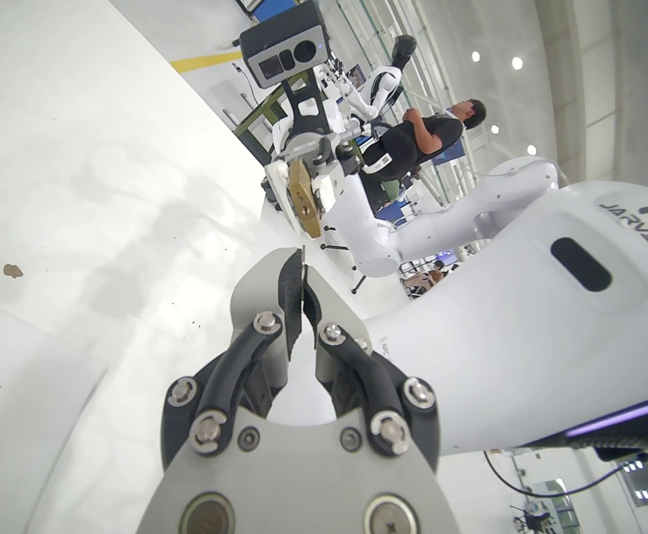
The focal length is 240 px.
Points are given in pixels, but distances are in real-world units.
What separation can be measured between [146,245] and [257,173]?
0.421 metres

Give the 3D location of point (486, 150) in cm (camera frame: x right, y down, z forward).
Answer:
(381.4, -253.0, 493.4)

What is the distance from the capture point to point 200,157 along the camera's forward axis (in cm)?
47.2

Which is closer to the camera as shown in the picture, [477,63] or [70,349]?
[70,349]

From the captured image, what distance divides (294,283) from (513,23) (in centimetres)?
572.9

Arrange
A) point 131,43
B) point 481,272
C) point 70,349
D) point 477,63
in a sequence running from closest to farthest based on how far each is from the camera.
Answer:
point 70,349 → point 481,272 → point 131,43 → point 477,63

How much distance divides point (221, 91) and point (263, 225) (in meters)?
1.453

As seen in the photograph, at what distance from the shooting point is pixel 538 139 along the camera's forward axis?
409.2cm

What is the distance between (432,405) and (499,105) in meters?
6.295

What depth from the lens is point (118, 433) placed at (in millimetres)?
199

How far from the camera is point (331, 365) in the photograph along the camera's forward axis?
3.32 inches

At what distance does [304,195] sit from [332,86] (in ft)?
8.162

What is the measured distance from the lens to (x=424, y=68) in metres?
4.448

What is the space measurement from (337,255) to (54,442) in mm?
2763

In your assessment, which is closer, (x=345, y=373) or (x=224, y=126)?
(x=345, y=373)

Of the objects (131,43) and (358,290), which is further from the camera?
(358,290)

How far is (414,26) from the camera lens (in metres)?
4.047

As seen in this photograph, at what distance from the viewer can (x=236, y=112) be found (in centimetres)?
222.9

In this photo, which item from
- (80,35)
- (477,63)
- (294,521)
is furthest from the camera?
(477,63)

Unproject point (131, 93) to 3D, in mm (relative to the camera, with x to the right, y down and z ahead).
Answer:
(-296, -297, 383)

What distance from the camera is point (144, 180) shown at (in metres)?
0.339

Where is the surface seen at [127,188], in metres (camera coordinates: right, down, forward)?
(-0.239, -0.107, 0.312)

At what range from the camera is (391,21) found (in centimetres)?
418.8
